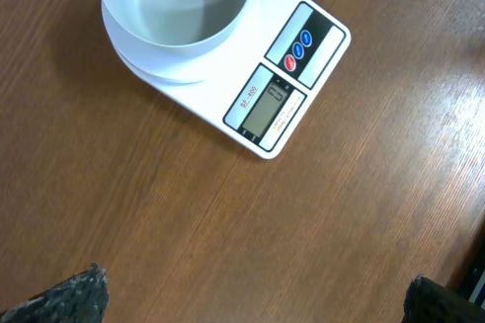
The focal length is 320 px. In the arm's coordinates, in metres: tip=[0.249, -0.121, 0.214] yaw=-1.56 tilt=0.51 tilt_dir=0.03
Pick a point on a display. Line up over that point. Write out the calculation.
Display: at (271, 102)
Where the gripper would land: (262, 225)
Error right in the picture ≈ 0.007 m
Error up in the picture ≈ 0.119 m
Picture right, in the arm's axes = (cos(yaw), sin(yaw)) = (cos(-1.56), sin(-1.56)) = (0.011, -1.000)
Picture up, in the arm's axes = (-sin(yaw), cos(yaw)) = (1.000, 0.011)
Move = error right × picture right + error up × picture up = 0.007 × (0.011, -1.000) + 0.119 × (1.000, 0.011) = (0.119, -0.006) m
Goal = tip + move = (0.249, -0.121) + (0.119, -0.006) = (0.368, -0.127) m
Length of the move = √(0.119² + (-0.006)²) = 0.119 m
Lined up before the move (within 0.02 m)? 0.119 ≥ 0.02, so no
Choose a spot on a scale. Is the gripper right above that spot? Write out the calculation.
Scale: at (248, 85)
Where the gripper would land: (262, 225)
Error right in the picture ≈ -0.015 m
Error up in the picture ≈ 0.133 m
Picture right, in the arm's axes = (cos(yaw), sin(yaw)) = (cos(-1.56), sin(-1.56)) = (0.011, -1.000)
Picture up, in the arm's axes = (-sin(yaw), cos(yaw)) = (1.000, 0.011)
Move = error right × picture right + error up × picture up = -0.015 × (0.011, -1.000) + 0.133 × (1.000, 0.011) = (0.133, 0.016) m
Goal = tip + move = (0.249, -0.121) + (0.133, 0.016) = (0.382, -0.105) m
Length of the move = √(0.133² + 0.016²) = 0.134 m
Lined up (within 0.02 m)? 0.134 ≥ 0.02, so no
